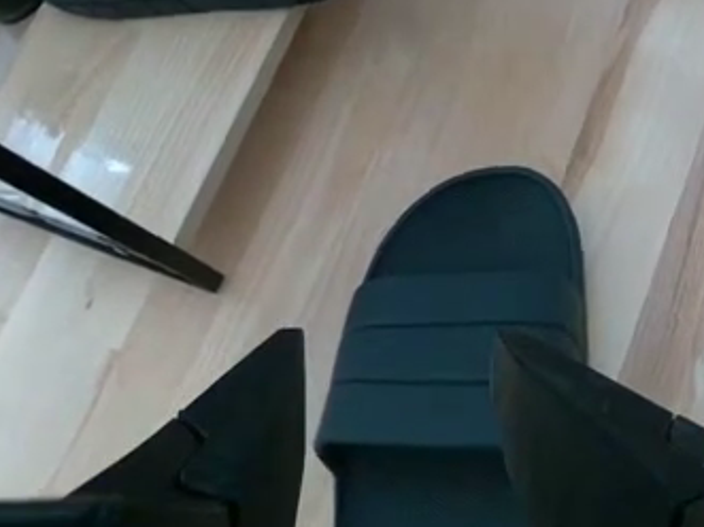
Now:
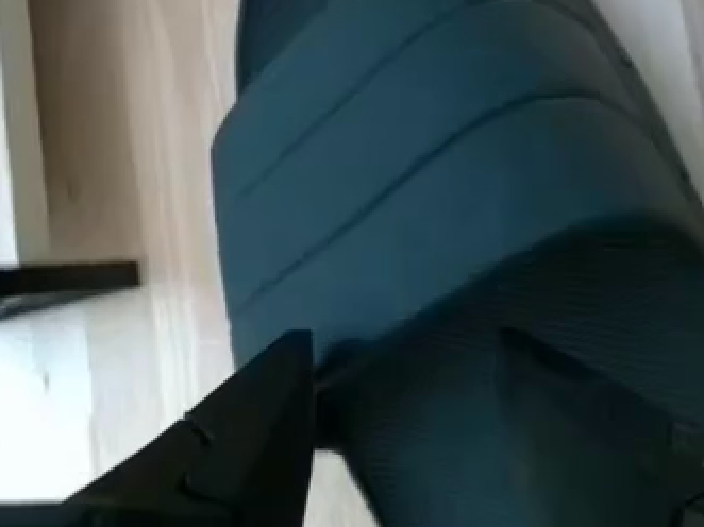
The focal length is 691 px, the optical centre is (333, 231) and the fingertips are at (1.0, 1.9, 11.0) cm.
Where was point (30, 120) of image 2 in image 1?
[228, 157]
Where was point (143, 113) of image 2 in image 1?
[286, 193]
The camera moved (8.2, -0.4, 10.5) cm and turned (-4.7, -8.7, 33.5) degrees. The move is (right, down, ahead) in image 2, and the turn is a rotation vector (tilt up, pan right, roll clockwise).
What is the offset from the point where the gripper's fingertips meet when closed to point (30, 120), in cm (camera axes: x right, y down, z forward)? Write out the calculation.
Match in image 1: (228, 157)
Lens distortion: small
Corrected for the turn = (228, 157) rotated by (4.7, 8.7, -33.5) degrees = (288, 144)
Shift in x = 288 - 30 = 258 px
Pixels from centre = 288 - 333 = -45 px
Depth = (focal length * move right - pixels from centre * move ahead) / shift = (691 * 8.2 - (-45) * 10.5) / 258 = (5666.2 - (-472.5)) / 258 = 6138.7 / 258 = 23.8 cm
Right of the camera = (x - centre x) * depth / focal length = (30 - 333) * 23.8 / 691 = -10.4 cm
Down from the camera = (y - centre y) * depth / focal length = (120 - 231) * 23.8 / 691 = -3.8 cm
Offset = (right, down, depth) - fingertips = (-10.4, -3.8, 23.8) - (1.0, 1.9, 11.0) = (-11.4, -5.7, 12.8) cm
Between the fingers? no
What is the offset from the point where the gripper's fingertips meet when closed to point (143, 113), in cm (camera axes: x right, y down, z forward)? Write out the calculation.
Match in image 1: (286, 193)
Lens distortion: small
Corrected for the turn = (286, 193) rotated by (4.7, 8.7, -33.5) degrees = (356, 142)
Shift in x = 356 - 143 = 213 px
Pixels from centre = 356 - 333 = 23 px
Depth = (focal length * move right - pixels from centre * move ahead) / shift = (691 * 8.2 - 23 * 10.5) / 213 = (5666.2 - 241.5) / 213 = 5424.7 / 213 = 25.5 cm
Right of the camera = (x - centre x) * depth / focal length = (143 - 333) * 25.5 / 691 = -7.0 cm
Down from the camera = (y - centre y) * depth / focal length = (113 - 231) * 25.5 / 691 = -4.4 cm
Offset = (right, down, depth) - fingertips = (-7.0, -4.4, 25.5) - (1.0, 1.9, 11.0) = (-8.0, -6.3, 14.5) cm
Between the fingers? no
